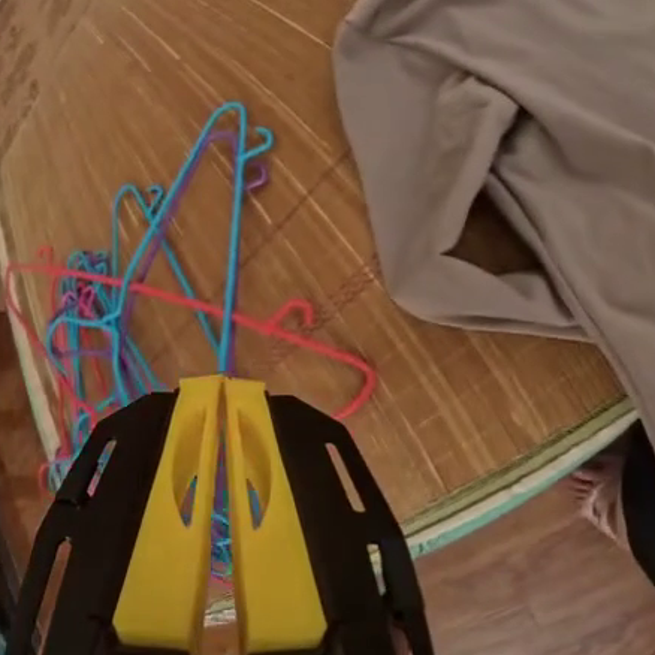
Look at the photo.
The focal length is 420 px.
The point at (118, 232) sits 48.0 centimeters from the camera.
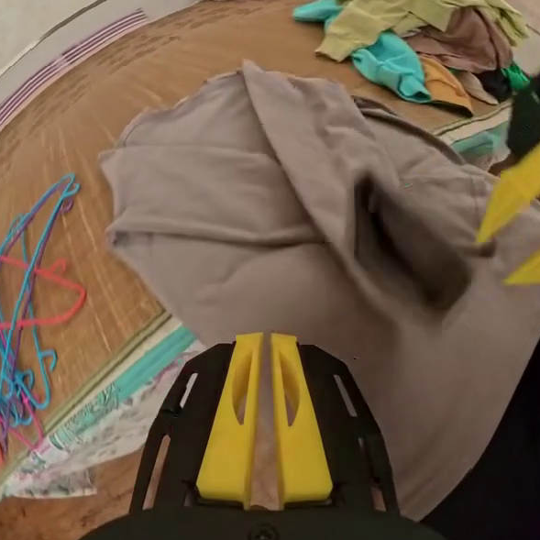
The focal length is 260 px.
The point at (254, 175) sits 30.8 centimeters from the camera.
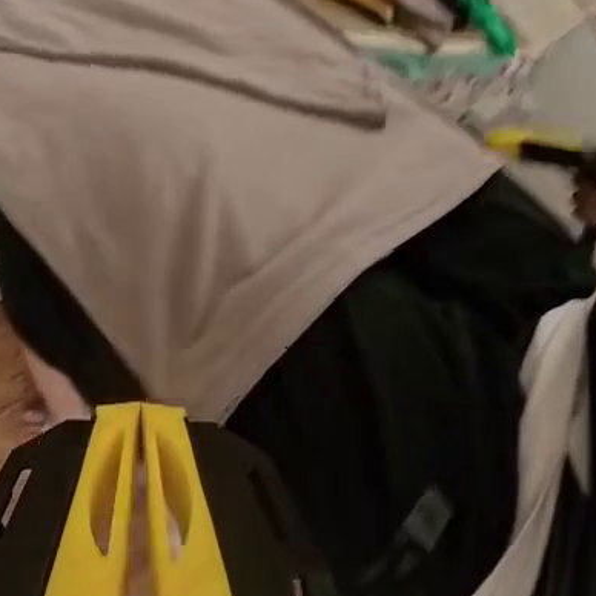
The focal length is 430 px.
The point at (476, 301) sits 30.9 centimeters from the camera.
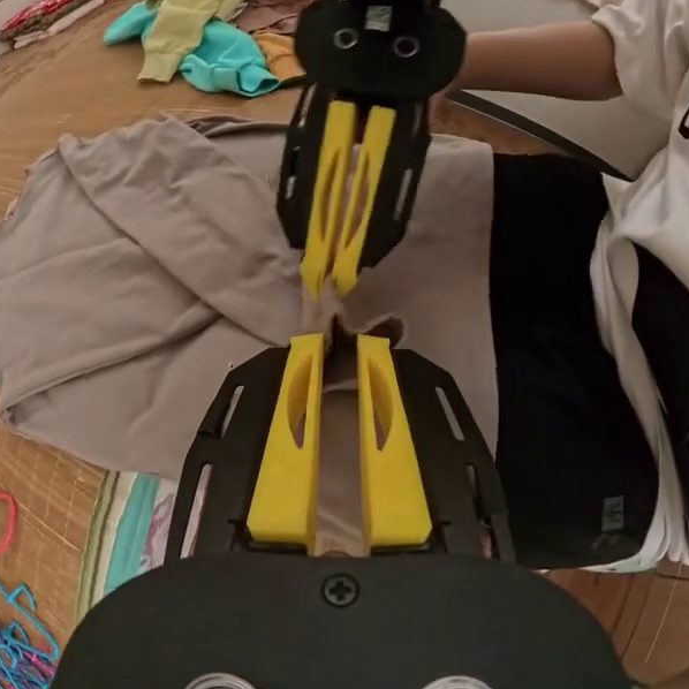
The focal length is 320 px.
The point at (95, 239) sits 28.2 centimeters from the camera.
